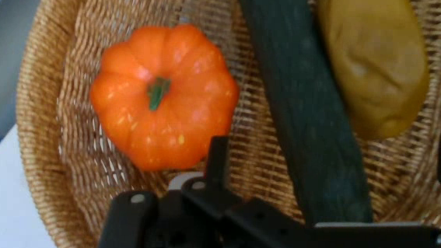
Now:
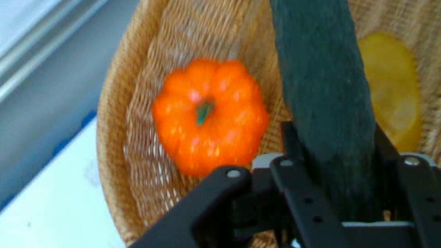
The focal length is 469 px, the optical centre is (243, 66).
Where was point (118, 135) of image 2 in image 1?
[49, 134]
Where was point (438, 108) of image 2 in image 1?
[435, 52]
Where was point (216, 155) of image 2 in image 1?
[180, 143]
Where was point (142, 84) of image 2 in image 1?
[73, 67]
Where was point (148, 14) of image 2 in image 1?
out of view
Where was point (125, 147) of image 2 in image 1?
[61, 147]
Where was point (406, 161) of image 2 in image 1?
on the gripper
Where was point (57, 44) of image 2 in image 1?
out of view
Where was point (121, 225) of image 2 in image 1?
out of view
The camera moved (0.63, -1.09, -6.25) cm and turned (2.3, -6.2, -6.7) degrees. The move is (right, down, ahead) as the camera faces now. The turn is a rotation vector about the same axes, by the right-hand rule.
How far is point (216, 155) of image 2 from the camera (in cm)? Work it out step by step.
In image 1: (180, 143)
Lens distortion: small
Without the rotation = (180, 143) rotated by (-2.3, 6.2, 6.7) degrees = (221, 157)
Parallax in x = 221 - 216 = 5 px, too small to triangulate
Depth ≈ 30.7 cm
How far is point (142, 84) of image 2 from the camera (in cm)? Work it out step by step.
In image 1: (73, 67)
Lens distortion: small
Without the rotation = (73, 67) rotated by (-2.3, 6.2, 6.7) degrees = (128, 69)
Parallax in y = 69 - 84 = -15 px
Pixels from centre = 69 - 66 = 3 px
Depth = (focal length · move down - pixels from centre · move ahead) / parallax = (469 · (-1.09) - 3 · (-6.25)) / (-15) = (-511.21 - (-18.75)) / (-15) = -492.46 / (-15) = 32.8 cm
